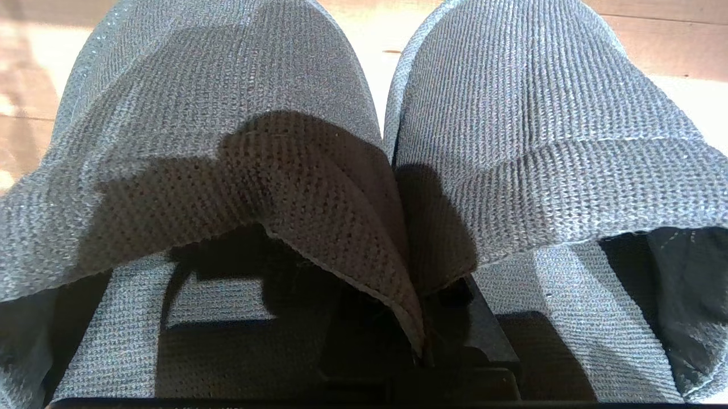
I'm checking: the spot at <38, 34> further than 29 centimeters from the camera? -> yes
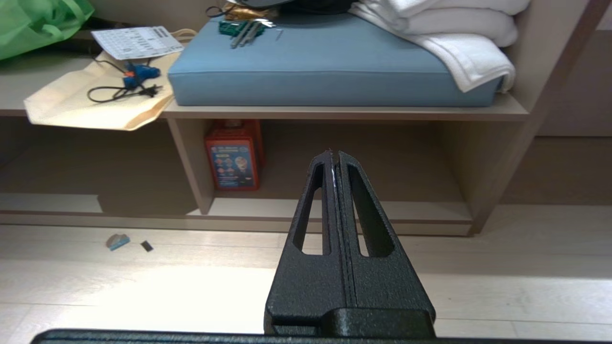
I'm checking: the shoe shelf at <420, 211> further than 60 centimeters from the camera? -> yes
